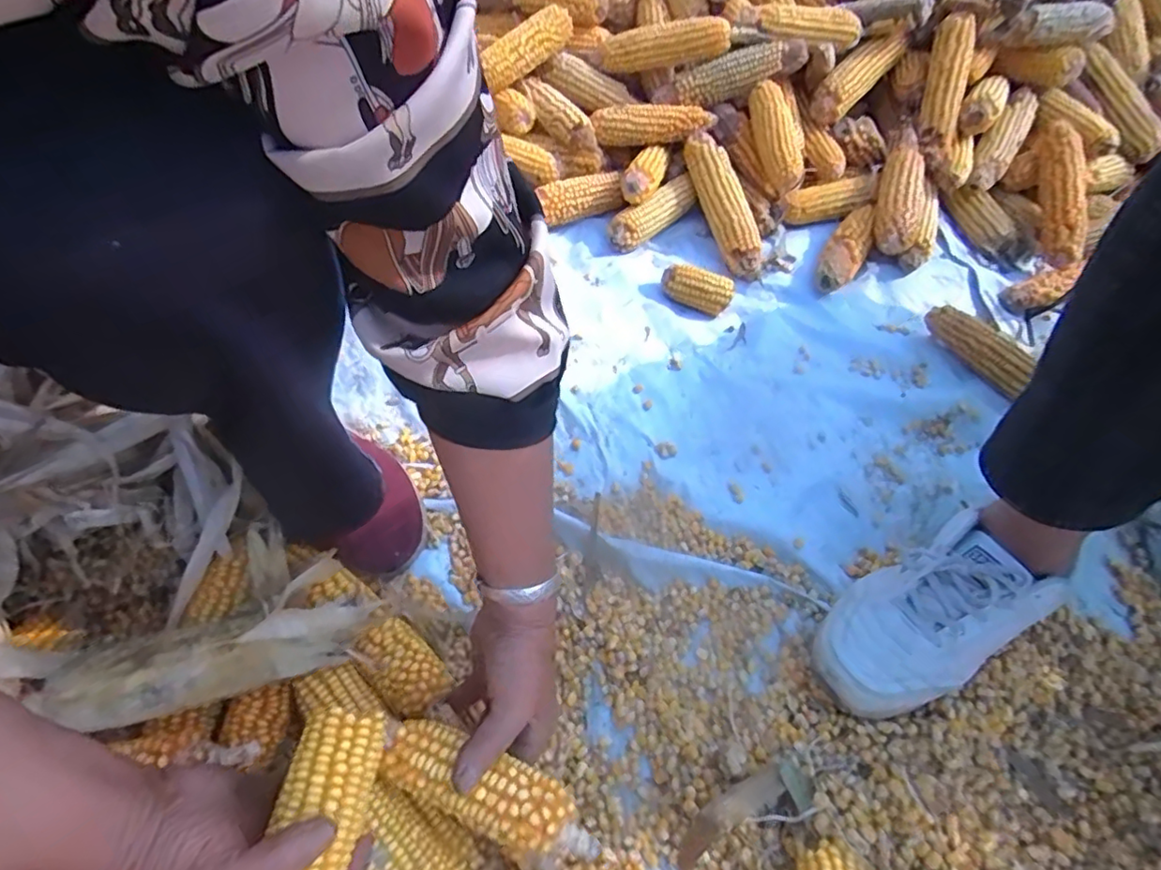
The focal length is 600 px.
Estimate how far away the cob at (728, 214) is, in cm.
76.1
